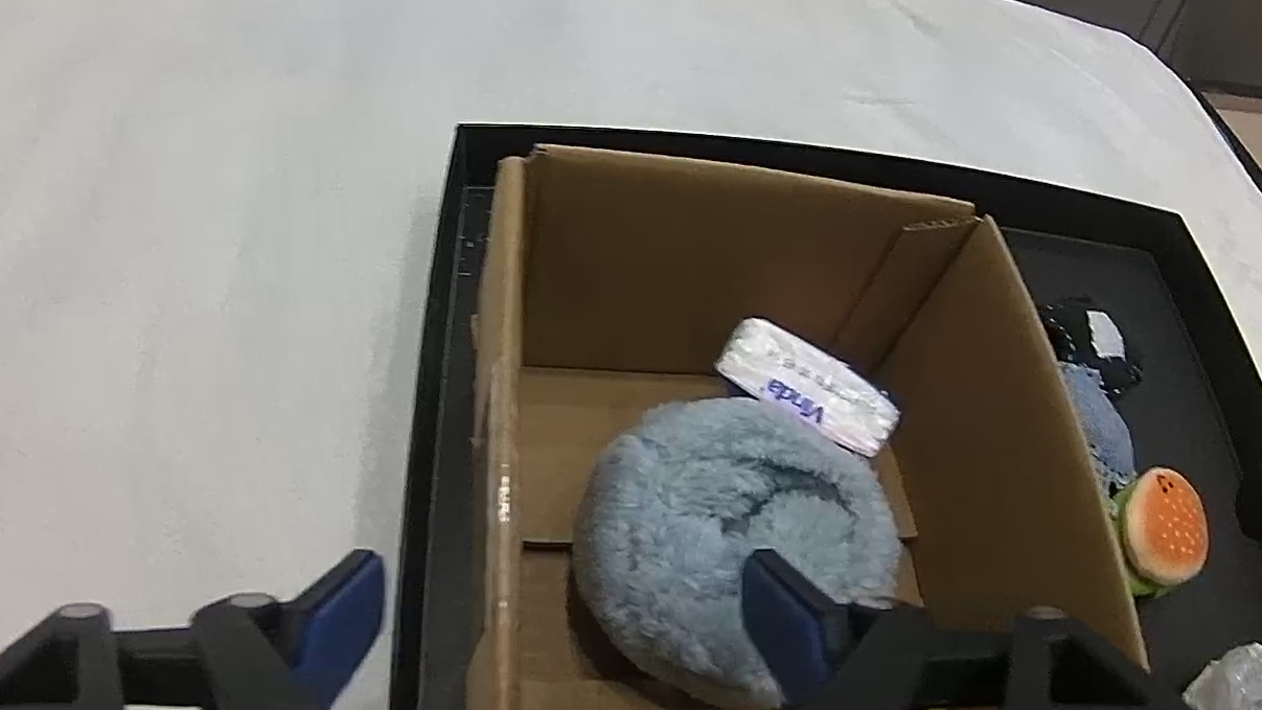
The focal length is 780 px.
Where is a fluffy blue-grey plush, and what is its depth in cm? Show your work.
Location: (732, 508)
Opposite edges: (622, 653), (830, 441)
Span in the image = sqrt((830 - 622)**2 + (653 - 441)**2) = 297 px
Actual span ~ 7.4 cm
Distance from the camera = focal length * actual span / span in the image = 780 * 7.4 / 297 = 19.4 cm
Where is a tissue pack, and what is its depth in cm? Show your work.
Location: (805, 388)
Opposite edges: (728, 338), (891, 432)
Span in the image = sqrt((891 - 728)**2 + (432 - 338)**2) = 188 px
Actual span ~ 5.2 cm
Distance from the camera = focal length * actual span / span in the image = 780 * 5.2 / 188 = 21.6 cm
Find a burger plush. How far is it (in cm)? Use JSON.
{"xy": [1166, 529], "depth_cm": 23.5}
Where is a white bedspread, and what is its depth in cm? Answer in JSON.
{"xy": [105, 268], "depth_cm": 30.5}
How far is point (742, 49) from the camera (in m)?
0.45
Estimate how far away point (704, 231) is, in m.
0.23
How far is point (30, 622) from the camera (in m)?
0.21
